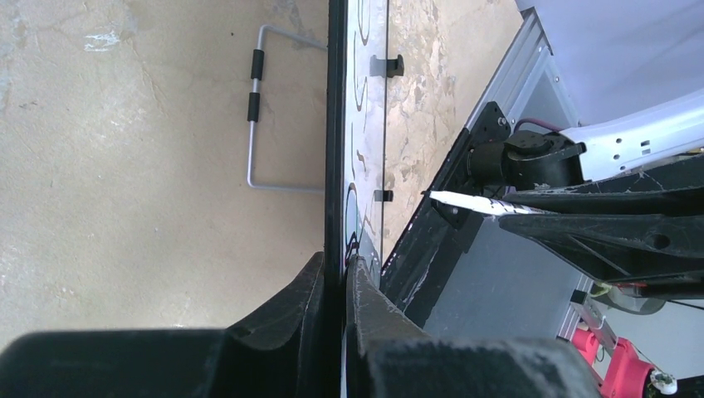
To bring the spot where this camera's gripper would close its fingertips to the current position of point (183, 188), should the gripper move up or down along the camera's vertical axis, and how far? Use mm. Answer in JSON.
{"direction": "up", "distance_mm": 36}

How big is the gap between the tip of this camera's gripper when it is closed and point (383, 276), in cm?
31.2

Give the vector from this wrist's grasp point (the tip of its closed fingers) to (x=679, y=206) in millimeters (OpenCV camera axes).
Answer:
(176, -22, 36)

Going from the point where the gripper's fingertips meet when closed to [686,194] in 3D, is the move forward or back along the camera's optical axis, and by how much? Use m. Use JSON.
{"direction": "forward", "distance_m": 0.032}

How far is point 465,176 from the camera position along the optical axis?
20.25 inches

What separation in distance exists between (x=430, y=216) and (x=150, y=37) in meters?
0.368

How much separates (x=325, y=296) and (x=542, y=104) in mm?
663

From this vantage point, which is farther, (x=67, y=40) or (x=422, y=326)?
(x=422, y=326)

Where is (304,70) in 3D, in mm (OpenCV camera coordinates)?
(-55, -134, 364)

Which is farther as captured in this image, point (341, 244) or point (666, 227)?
point (666, 227)

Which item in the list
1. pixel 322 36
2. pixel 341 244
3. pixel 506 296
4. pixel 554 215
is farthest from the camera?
pixel 506 296

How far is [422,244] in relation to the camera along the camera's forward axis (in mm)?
483

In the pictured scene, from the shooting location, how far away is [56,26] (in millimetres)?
249

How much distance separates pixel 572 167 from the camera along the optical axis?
410mm

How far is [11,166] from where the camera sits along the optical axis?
0.241 metres

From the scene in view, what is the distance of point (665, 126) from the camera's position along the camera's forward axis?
38.1 cm

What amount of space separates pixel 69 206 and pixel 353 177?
0.820 ft

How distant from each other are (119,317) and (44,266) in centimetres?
6.5

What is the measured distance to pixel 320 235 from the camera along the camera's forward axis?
1.283ft

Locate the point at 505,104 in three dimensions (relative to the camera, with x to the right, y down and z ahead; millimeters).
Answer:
(238, -157, 572)

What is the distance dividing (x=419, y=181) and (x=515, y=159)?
12.0cm

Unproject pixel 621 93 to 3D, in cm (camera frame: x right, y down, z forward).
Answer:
(48.0, -19.8, 64.1)

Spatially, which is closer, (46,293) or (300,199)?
(46,293)

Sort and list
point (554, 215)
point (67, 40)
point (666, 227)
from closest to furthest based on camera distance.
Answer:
point (666, 227), point (554, 215), point (67, 40)

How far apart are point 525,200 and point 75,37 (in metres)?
0.334

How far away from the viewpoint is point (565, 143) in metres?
0.411

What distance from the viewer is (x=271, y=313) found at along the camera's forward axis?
3.32 inches
